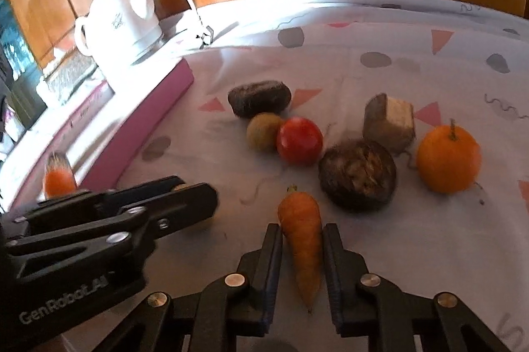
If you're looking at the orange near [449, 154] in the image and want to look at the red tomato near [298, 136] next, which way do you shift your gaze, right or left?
Left.

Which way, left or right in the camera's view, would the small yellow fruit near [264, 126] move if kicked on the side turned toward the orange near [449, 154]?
Left.

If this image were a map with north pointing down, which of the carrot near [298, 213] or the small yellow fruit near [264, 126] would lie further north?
The carrot.

